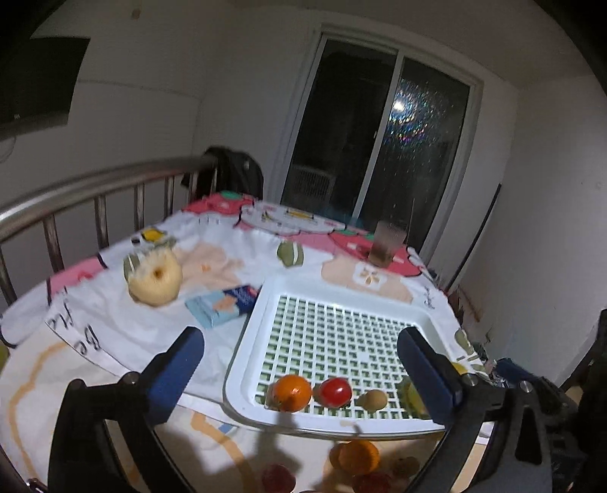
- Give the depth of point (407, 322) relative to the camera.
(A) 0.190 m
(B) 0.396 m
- (B) 0.396 m
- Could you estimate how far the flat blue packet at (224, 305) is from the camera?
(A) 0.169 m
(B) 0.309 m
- (B) 0.309 m
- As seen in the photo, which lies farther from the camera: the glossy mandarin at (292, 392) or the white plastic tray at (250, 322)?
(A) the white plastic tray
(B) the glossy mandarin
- (A) the white plastic tray
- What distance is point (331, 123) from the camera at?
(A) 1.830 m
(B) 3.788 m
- (A) 1.830 m
